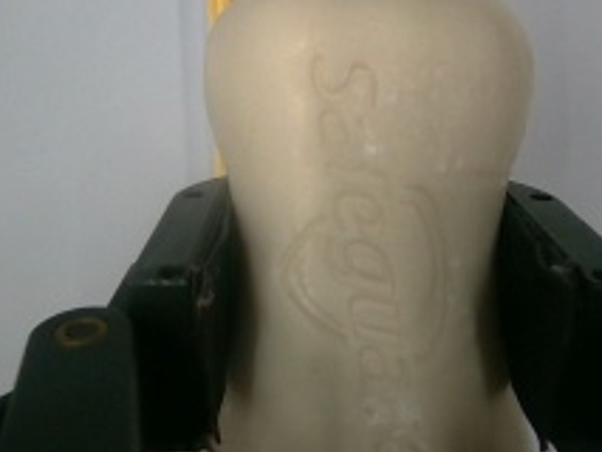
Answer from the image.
How far is point (351, 346) from where the picture was taken? I need it in cm.

7.3

What is the depth value of point (572, 314)? I need it in cm.

7.2

Under 10 cm from the camera, point (334, 173)? (yes/no)

yes

Is point (100, 382) nearer to the camera than point (504, 450), or the other way round?

point (100, 382)

What depth would a depth sensor at the camera report for point (561, 323)? I need it in cm.

7.4

Next, the distance between point (351, 346) and point (504, 450). I need it in cm.

2.9

Tell me how far into the scene point (32, 363) sits, measured from the camera. I need it in cm.

6.4

Calculate the distance from point (334, 173) to point (561, 323). I need it in cm.

3.3

